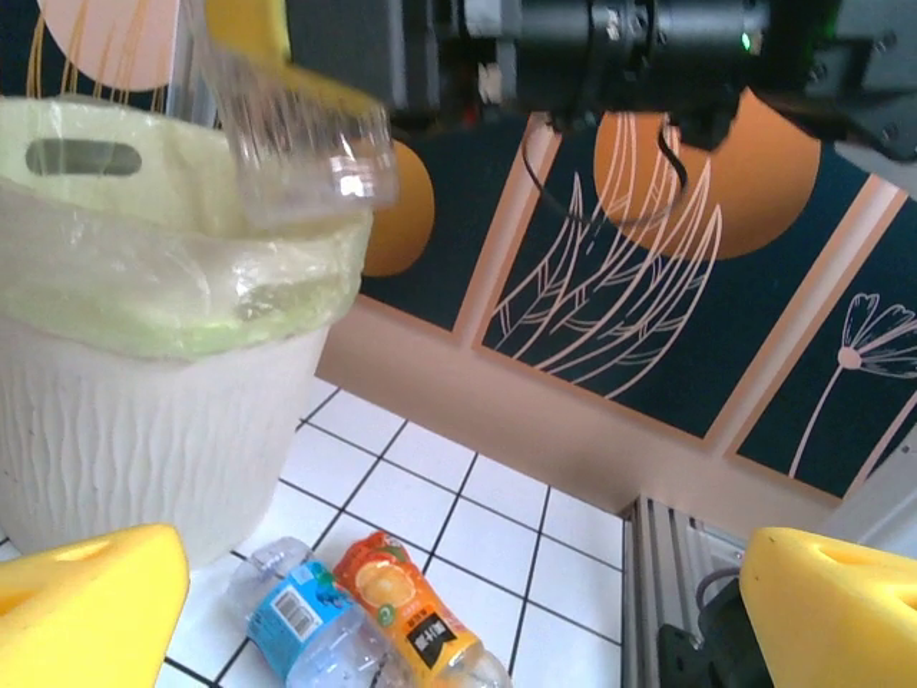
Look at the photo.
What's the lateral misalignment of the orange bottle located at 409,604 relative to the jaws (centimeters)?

left 3.9 cm

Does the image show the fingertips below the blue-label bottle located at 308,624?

no

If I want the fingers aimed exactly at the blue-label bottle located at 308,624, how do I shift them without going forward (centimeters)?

left 10.2 cm / down 26.6 cm

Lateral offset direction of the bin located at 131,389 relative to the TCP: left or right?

left

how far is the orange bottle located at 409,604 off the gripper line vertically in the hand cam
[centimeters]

down 29.6 cm

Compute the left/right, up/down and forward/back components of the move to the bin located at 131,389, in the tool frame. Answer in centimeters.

left 19.5 cm / down 9.8 cm / forward 21.7 cm

